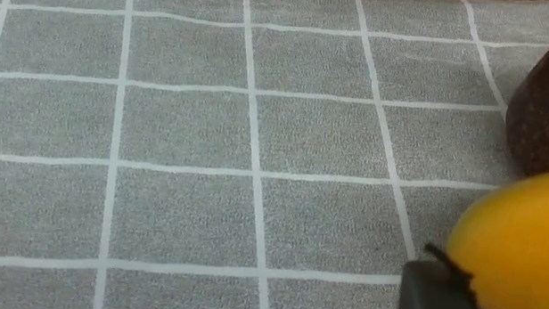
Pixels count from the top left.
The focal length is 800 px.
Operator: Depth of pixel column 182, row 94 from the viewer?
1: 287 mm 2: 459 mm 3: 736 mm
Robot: 1
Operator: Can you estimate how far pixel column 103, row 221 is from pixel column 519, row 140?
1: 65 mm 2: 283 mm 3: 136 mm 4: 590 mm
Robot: 3
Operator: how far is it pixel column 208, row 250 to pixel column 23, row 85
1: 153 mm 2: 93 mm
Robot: 2
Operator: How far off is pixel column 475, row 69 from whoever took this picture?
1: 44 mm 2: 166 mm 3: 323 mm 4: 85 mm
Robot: 3
